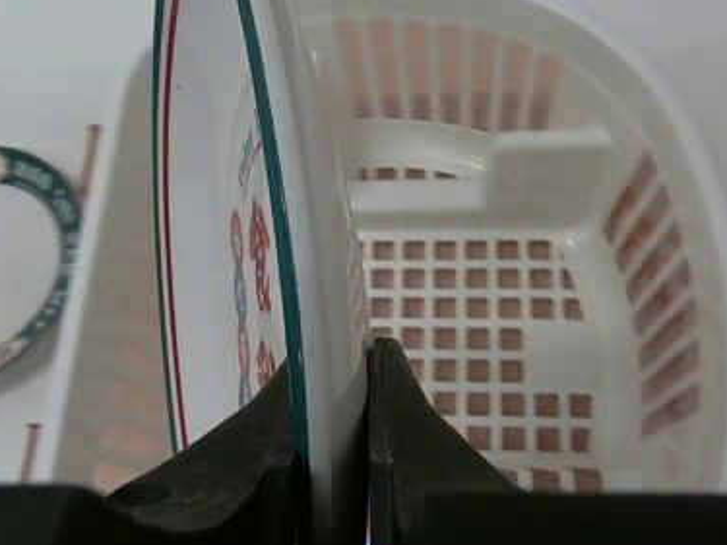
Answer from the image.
Q1. How far is the point at (37, 307) from where the picture was taken? I need it in inches. Leave out the unit.
A1. 22.1

Q2. Give me the range from the camera to the point at (700, 30). I need it in inches. Leave out the unit.
A2. 23.2

Q3. Along the viewing direction, how far away is the point at (282, 33)? I need it in inches. Leave out the unit.
A3. 4.4

Q4. Can you measure the point at (594, 26) to the point at (582, 161)? I need it in inches. Leave out the unit.
A4. 3.3

Q5. depth from camera for the point at (671, 390)
I need it in inches. Leave out the unit.
A5. 15.9

Q6. The point at (268, 495) and the point at (582, 161): which of them is farther from the lens?
A6. point at (582, 161)

Q7. From this vantage point, how far off is the point at (594, 26)? I need it in inches. Leave out the unit.
A7. 16.1

Q8. need distance the point at (671, 390) to the point at (700, 30)
I need it in inches. Leave out the unit.
A8. 13.1

